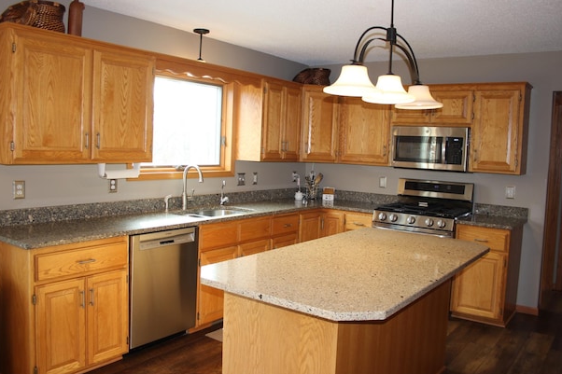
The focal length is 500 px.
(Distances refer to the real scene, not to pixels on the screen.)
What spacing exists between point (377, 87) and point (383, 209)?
8.12 ft

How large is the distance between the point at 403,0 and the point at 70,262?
2.57 metres

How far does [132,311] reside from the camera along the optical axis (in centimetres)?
335

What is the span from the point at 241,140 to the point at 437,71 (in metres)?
2.09

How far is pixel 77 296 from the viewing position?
118 inches

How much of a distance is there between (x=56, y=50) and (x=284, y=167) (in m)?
3.05

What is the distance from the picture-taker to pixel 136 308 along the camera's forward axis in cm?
337

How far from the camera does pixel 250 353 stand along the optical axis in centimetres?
229

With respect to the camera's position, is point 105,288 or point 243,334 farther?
point 105,288

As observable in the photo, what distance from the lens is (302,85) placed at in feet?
17.2

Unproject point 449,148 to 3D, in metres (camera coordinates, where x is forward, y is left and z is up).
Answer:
(4.72, -1.58, 0.36)

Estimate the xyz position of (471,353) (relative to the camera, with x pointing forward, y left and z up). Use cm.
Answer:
(375, -142, -125)

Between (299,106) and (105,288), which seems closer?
(105,288)

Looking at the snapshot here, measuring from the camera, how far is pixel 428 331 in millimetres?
3033

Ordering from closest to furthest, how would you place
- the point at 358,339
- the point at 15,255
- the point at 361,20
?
1. the point at 358,339
2. the point at 15,255
3. the point at 361,20

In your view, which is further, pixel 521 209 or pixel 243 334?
pixel 521 209

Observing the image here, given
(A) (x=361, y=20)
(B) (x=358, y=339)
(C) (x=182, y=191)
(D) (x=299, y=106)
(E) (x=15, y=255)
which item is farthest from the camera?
(D) (x=299, y=106)

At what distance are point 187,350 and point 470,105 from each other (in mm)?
3224

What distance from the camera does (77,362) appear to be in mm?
3047

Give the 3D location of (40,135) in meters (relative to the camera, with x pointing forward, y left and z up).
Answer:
(3.03, 1.46, 0.31)

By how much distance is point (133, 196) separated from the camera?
3.99 meters

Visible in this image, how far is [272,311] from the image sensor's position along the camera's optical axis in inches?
87.0

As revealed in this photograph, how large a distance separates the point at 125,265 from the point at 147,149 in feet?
2.93
